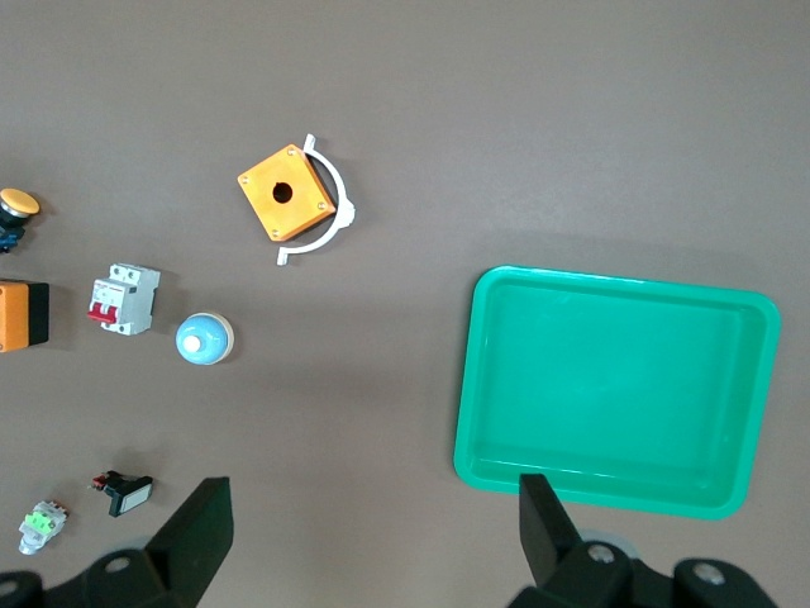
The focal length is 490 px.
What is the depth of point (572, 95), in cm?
53.5
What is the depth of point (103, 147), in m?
0.59
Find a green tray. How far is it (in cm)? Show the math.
Pixel: (608, 487)
Edge pixels: (463, 372), (764, 410)
Apparent size = √((764 − 463)² + (410 − 372)²) = 303 px
Real size ≈ 33.2 cm
Depth = focal length × real size / apparent size = 490 × 33.2 / 303 = 53.7 cm
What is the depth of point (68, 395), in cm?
63.0
